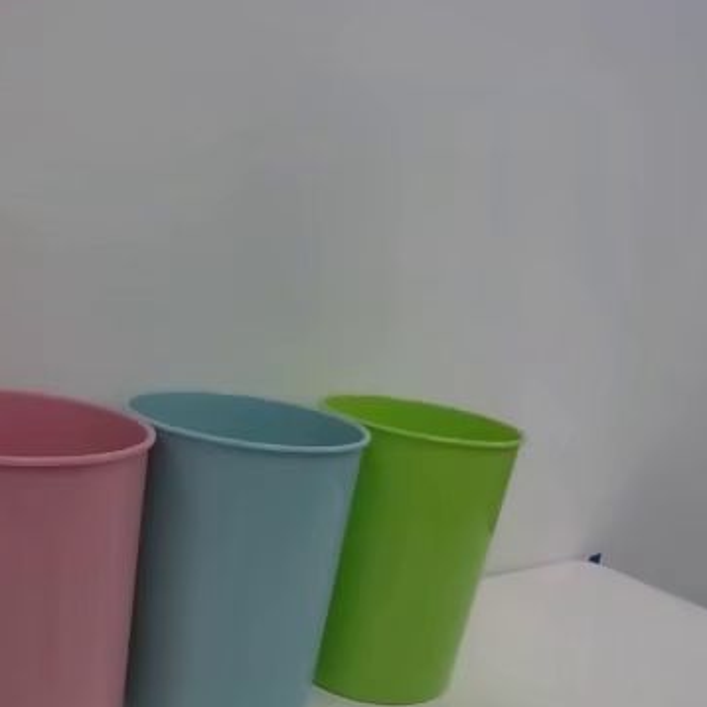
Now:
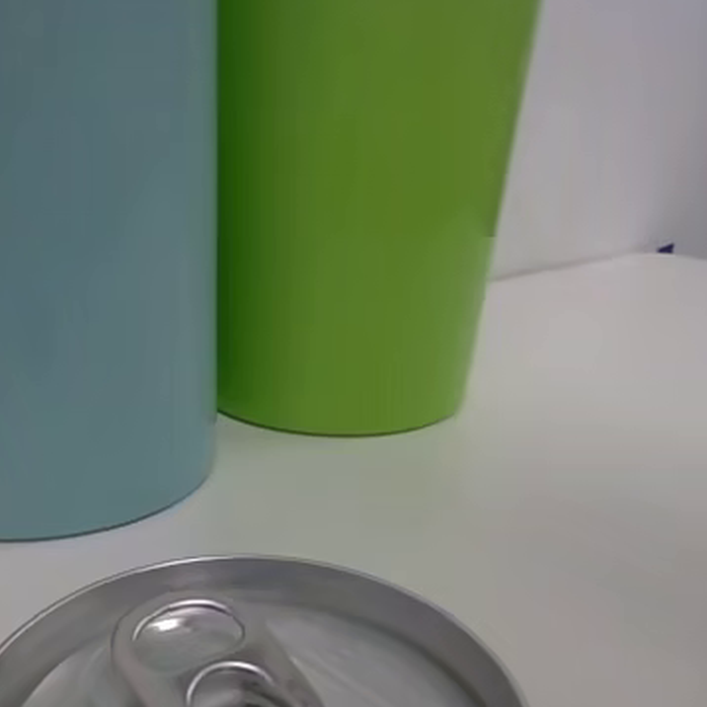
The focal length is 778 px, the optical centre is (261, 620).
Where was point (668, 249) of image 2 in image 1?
[596, 559]
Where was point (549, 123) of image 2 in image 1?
[516, 488]
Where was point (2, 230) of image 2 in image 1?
[245, 617]
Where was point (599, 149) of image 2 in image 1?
[549, 500]
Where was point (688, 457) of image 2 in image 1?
out of view
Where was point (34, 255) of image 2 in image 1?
[255, 628]
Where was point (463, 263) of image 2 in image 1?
[455, 617]
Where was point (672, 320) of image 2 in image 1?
[588, 628]
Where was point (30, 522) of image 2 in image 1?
out of view
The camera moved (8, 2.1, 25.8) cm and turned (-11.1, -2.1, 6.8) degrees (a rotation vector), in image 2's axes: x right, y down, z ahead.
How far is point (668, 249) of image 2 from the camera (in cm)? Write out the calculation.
Same point in image 1: (596, 559)
Lens distortion: small
Without the rotation = (596, 559) rotated by (11.1, 2.1, -6.8) degrees = (625, 357)
Disparity in y = 357 - 249 = 108 px
Pixels from centre = 357 - 620 = -263 px
Depth = (focal length · move down - pixels from centre · move ahead) / disparity = (778 · 2.1 - (-263) · 25.8) / 108 = (1633.8 - (-6785.4)) / 108 = 8419.2 / 108 = 78.0 cm
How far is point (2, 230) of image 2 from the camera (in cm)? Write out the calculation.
Same point in image 1: (245, 617)
Lens distortion: small
Without the rotation = (245, 617) rotated by (11.1, 2.1, -6.8) degrees = (264, 465)
Disparity in x = 264 - 2 = 262 px
Pixels from centre = 264 - 261 = 3 px
Depth = (focal length · move right - pixels from centre · move ahead) / disparity = (778 · 8 - 3 · 25.8) / 262 = (6224 - 77.4) / 262 = 6146.6 / 262 = 23.5 cm
